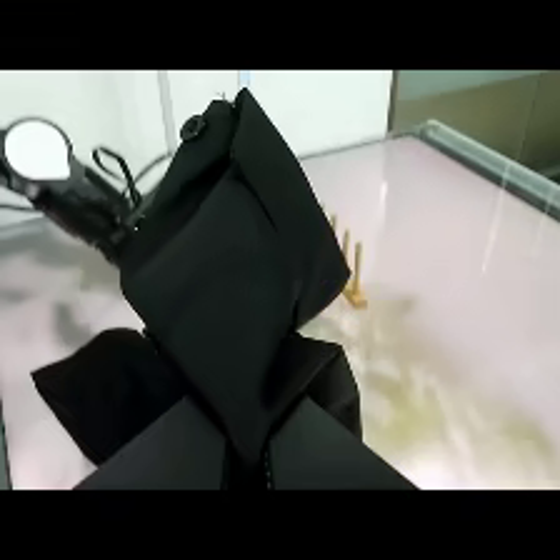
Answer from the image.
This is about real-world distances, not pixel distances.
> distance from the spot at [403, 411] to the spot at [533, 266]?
0.348 m
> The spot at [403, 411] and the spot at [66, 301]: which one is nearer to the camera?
the spot at [403, 411]
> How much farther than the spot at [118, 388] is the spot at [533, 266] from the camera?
0.161 m
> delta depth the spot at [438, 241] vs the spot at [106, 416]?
0.256 m
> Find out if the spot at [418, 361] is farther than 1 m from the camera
no
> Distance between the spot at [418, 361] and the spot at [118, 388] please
0.342 m
